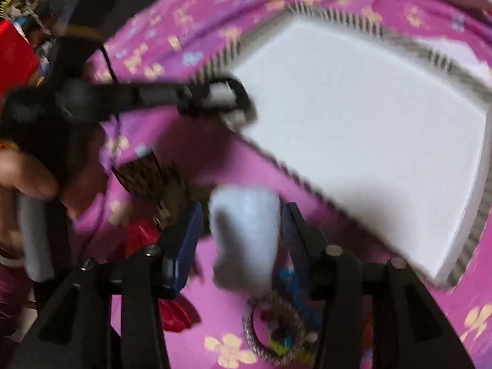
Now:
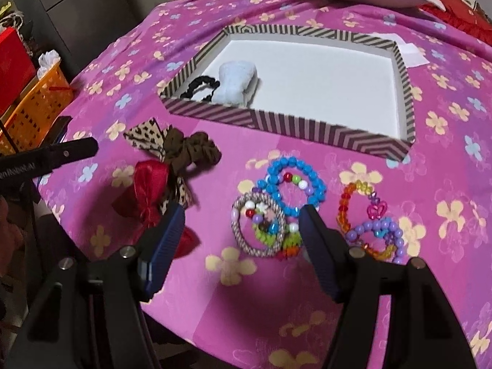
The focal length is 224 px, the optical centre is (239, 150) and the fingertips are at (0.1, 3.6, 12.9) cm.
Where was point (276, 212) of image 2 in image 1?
[295, 321]
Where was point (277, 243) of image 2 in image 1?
[289, 354]
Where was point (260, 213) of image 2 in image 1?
[277, 318]
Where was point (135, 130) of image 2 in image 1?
[129, 167]
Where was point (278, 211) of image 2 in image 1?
[297, 320]
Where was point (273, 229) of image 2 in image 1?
[288, 341]
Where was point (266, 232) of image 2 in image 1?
[280, 343]
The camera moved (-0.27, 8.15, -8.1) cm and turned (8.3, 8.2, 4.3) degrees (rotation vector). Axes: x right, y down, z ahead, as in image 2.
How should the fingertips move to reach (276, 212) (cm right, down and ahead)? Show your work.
Same point in image 1: (295, 321)
Lens distortion: too large to triangulate
Estimated depth ≈ 18.6 cm
Right of the camera ≈ 3.2 cm
Down from the camera ≈ 5.4 cm
From the fingertips = (right, down, depth) − fingertips = (3.2, 5.4, 18.6) − (0.1, 3.6, 12.9) = (3.1, 1.8, 5.7) cm
Would closing now pinch that exact spot? no
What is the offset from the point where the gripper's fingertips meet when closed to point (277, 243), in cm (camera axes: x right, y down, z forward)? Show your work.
Same point in image 1: (289, 354)
Lens distortion: too large to triangulate
Estimated depth ≈ 17.3 cm
Right of the camera ≈ 3.2 cm
Down from the camera ≈ 7.8 cm
From the fingertips = (right, down, depth) − fingertips = (3.2, 7.8, 17.3) − (0.1, 3.6, 12.9) = (3.1, 4.2, 4.4) cm
Would closing now pinch that exact spot? no
